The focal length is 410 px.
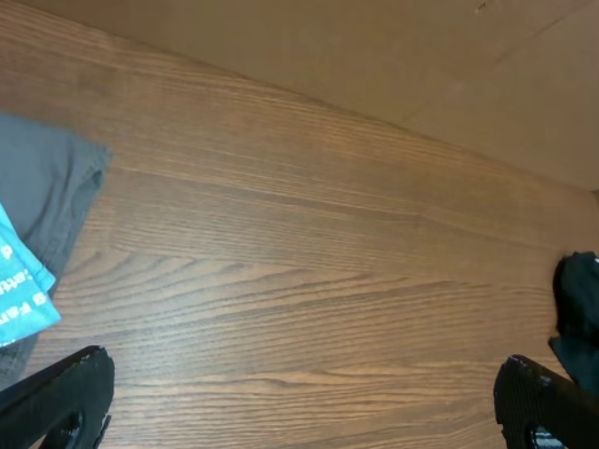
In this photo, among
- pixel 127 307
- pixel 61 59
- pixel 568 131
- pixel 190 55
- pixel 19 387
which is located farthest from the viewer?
pixel 568 131

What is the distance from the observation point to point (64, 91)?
416 millimetres

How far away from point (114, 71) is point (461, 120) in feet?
1.672

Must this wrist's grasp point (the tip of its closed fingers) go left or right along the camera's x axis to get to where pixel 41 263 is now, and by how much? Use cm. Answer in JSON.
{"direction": "left", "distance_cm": 19.4}

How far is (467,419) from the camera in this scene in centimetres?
56.6

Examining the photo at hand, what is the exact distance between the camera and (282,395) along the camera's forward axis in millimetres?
439

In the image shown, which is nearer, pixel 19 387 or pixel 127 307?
pixel 19 387

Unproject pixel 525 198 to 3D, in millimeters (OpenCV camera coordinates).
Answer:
(467, -53, 821)

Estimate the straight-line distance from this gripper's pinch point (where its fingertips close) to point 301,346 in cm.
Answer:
38.8

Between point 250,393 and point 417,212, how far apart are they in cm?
37.6

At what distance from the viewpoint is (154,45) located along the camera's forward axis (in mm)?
477

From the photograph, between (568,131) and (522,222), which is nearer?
(568,131)

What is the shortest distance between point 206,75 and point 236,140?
0.299 ft

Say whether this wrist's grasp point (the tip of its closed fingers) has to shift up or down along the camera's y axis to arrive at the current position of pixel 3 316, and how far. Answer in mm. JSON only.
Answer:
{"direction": "down", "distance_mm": 29}

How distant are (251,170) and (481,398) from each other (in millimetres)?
471

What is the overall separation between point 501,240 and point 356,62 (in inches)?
17.32

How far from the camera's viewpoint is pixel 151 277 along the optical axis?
1.337ft

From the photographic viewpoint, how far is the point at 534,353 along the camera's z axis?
0.689 metres

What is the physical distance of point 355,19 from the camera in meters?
0.441

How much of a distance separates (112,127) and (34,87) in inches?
3.08

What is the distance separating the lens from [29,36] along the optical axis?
1.359 ft

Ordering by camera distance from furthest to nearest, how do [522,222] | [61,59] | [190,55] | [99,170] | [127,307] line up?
[522,222] > [190,55] > [61,59] > [127,307] > [99,170]

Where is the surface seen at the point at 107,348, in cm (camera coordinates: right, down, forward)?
(-17.4, 11.3, 36.9)

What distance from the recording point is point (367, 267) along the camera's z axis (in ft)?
1.818

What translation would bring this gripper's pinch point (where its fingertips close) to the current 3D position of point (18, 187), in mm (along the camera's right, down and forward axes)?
(-209, -61, 207)

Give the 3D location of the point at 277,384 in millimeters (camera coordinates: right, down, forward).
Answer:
(-24, 175, 441)

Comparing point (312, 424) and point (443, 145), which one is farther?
point (443, 145)
